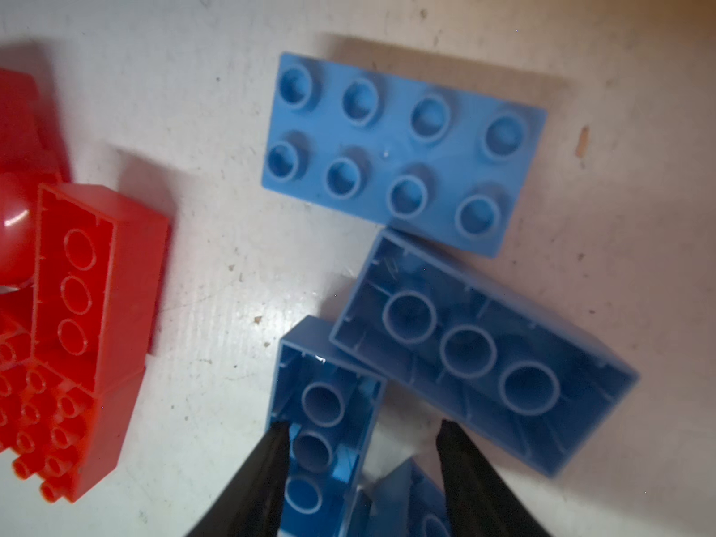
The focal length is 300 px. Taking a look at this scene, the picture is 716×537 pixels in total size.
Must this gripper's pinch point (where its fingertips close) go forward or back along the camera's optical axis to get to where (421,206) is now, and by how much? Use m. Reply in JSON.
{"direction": "back", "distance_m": 0.026}

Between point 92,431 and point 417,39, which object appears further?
point 92,431

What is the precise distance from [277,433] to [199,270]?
0.065 m

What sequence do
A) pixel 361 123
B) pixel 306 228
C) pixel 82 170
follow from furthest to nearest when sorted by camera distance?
pixel 82 170
pixel 306 228
pixel 361 123

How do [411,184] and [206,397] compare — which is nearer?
[411,184]

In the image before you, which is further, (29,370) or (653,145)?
(29,370)

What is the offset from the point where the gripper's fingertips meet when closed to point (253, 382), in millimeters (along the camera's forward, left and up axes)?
(25, 42, 8)

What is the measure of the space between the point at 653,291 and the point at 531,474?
64mm

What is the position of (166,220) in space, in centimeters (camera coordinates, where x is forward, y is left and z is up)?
(10.8, 6.7, 1.6)

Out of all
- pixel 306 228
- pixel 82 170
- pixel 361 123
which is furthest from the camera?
pixel 82 170

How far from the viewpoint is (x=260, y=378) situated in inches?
4.67

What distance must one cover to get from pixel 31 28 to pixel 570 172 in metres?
0.191

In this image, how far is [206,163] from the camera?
106mm

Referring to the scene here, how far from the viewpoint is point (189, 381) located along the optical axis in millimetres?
129

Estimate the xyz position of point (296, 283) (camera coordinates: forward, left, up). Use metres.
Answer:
(0.107, 0.021, -0.005)

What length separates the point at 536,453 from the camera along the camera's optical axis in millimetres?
75

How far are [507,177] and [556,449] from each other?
0.063 meters

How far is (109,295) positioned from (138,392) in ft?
0.200

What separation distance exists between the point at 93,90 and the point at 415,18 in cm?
11.7

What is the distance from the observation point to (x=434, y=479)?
10.7 cm

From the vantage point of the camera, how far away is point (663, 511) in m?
0.089

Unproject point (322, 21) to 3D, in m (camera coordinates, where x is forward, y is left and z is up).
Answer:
(0.087, 0.010, 0.067)

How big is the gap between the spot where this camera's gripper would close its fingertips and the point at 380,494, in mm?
31

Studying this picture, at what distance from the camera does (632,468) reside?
8.9cm

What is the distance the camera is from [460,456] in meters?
0.077

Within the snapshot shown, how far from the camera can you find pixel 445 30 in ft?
0.262

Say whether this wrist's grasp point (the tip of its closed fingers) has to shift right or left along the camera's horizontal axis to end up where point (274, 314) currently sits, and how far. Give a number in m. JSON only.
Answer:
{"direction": "left", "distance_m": 0.032}
